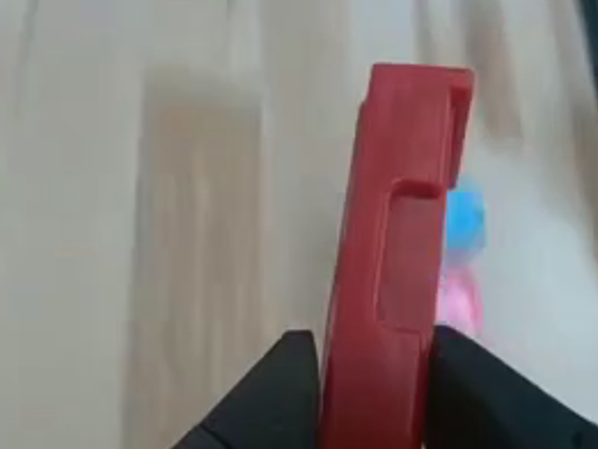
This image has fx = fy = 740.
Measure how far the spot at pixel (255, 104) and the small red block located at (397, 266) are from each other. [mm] Best guess: 206 mm.
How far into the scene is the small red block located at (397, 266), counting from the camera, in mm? Approximately 95 mm.
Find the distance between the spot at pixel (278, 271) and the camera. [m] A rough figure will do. It's 0.27 m away.
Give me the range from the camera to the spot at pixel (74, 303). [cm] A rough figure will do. Approximately 24 cm.
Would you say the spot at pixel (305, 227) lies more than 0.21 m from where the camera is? Yes
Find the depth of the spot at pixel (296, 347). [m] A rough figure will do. 0.10 m from the camera.
